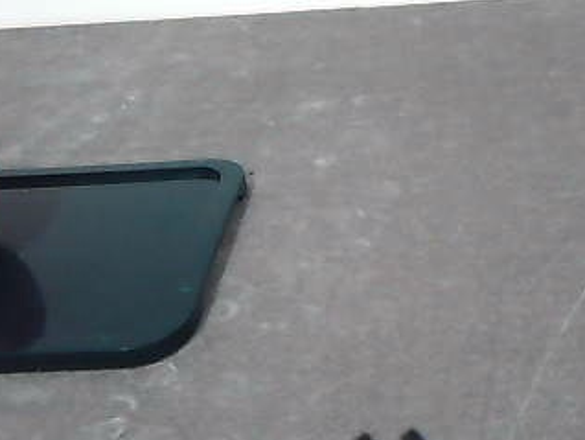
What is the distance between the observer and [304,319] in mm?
341

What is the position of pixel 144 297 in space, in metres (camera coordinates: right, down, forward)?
(-0.063, 0.033, 0.363)

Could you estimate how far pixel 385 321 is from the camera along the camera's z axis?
13.09 inches

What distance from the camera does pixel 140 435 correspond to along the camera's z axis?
0.297 metres

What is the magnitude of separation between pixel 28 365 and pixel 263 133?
220mm

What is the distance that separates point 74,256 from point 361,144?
0.171 m

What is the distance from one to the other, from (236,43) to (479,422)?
1.451 feet

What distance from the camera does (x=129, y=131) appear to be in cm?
53.1

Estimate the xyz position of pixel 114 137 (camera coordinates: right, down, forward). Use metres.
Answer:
(-0.107, -0.050, 0.525)

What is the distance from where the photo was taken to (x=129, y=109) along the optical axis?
1.842ft

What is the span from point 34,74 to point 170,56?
9.8cm

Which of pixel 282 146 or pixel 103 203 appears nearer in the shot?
pixel 103 203

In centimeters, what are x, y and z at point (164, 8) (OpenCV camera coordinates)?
(-10.5, -17.7, 72.3)

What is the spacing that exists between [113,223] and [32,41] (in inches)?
13.42

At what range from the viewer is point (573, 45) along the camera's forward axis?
573mm

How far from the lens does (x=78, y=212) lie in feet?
1.439

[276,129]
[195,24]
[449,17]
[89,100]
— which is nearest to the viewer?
[276,129]

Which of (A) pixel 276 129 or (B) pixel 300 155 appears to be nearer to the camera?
(B) pixel 300 155

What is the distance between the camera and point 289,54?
621mm

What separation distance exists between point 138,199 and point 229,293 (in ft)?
0.336

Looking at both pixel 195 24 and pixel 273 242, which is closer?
pixel 273 242

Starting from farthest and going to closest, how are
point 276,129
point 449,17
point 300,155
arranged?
point 449,17, point 276,129, point 300,155

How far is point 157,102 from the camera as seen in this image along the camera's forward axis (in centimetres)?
56.6
